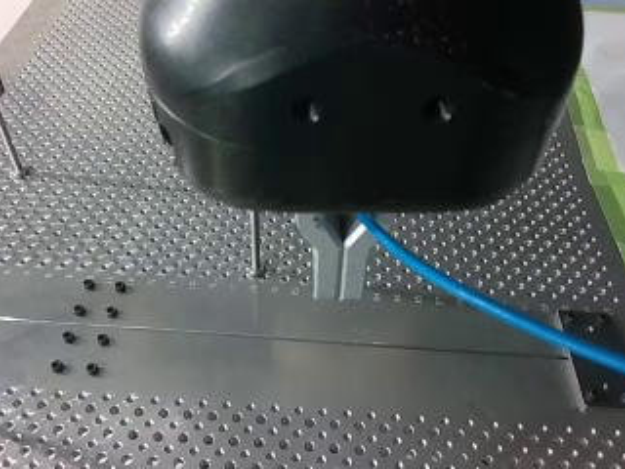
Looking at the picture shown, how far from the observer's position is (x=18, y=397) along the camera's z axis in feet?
1.585

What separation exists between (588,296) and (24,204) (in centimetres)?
59.3

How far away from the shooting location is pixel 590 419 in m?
0.500

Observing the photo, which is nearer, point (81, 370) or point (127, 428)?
point (127, 428)

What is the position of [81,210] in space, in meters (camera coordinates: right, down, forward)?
(-0.251, -0.026, 0.638)

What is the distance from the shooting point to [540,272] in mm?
609

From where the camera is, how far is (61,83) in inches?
31.42

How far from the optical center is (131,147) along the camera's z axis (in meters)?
0.715

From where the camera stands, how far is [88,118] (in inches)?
29.49

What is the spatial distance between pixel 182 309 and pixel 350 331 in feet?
0.523

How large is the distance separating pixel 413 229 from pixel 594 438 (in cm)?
26.1

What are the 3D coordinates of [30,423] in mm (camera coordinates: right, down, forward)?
(-227, 152, 468)

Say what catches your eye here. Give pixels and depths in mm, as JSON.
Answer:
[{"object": "table", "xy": [116, 206], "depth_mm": 646}, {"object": "post", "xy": [254, 243], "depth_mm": 559}]

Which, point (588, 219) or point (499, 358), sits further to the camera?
point (588, 219)

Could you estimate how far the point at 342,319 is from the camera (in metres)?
0.557

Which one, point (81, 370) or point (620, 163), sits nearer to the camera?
point (81, 370)

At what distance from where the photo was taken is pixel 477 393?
51.0cm

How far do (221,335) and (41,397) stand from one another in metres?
0.158
